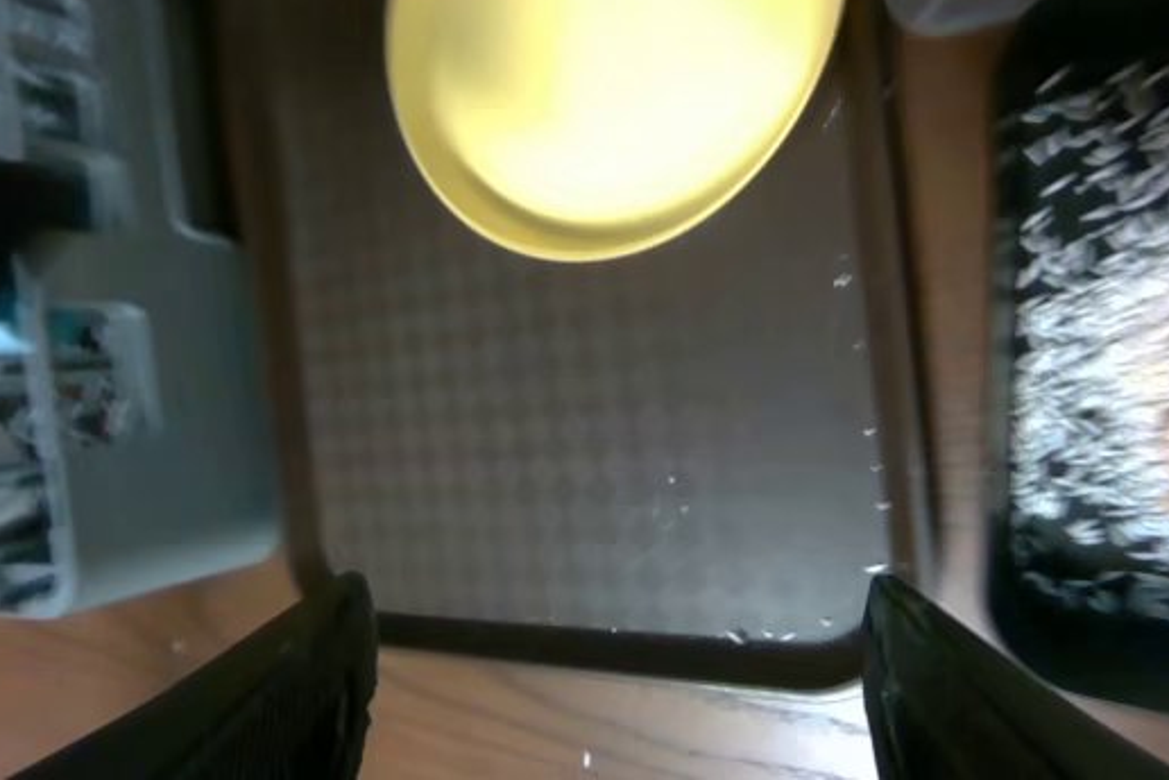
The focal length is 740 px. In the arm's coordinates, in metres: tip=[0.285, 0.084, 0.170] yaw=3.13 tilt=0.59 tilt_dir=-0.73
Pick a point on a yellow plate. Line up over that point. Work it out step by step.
Yellow plate: pixel (603, 85)
Going straight down, the gripper lands at: (845, 447)
Gap right in the image ≈ -0.093 m
Gap up in the image ≈ 0.135 m
Image right, in the arm's axes = (cos(yaw), sin(yaw)) = (cos(3.13), sin(3.13)) = (-1.000, 0.012)
Image up, in the arm's axes = (-sin(yaw), cos(yaw)) = (-0.012, -1.000)
Move = gap right × image right + gap up × image up = -0.093 × (-1.000, 0.012) + 0.135 × (-0.012, -1.000) = (0.091, -0.136) m
New position = tip + move = (0.285, 0.084) + (0.091, -0.136) = (0.376, -0.052) m
Distance to move = √(0.091² + (-0.136)²) = 0.164 m
Lined up to begin with (within 0.02 m)? 0.164 ≥ 0.02, so no
